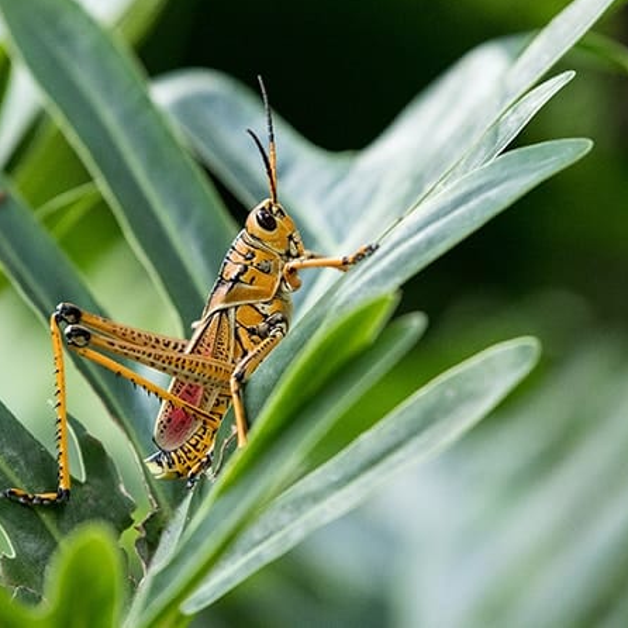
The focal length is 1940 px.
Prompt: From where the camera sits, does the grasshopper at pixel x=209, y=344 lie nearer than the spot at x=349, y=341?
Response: no

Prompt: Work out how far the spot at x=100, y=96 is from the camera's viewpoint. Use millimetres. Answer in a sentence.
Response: Measured from the camera, the spot at x=100, y=96 is 330mm away.

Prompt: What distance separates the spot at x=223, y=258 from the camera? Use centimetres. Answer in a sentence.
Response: In camera coordinates, the spot at x=223, y=258 has a depth of 33.1cm.

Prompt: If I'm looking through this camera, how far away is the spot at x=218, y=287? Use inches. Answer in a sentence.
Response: Seen from the camera, the spot at x=218, y=287 lies at a depth of 13.2in.

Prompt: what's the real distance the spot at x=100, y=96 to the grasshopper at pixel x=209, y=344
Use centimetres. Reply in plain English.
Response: Straight-line distance, the spot at x=100, y=96 to the grasshopper at pixel x=209, y=344: 4.6cm.

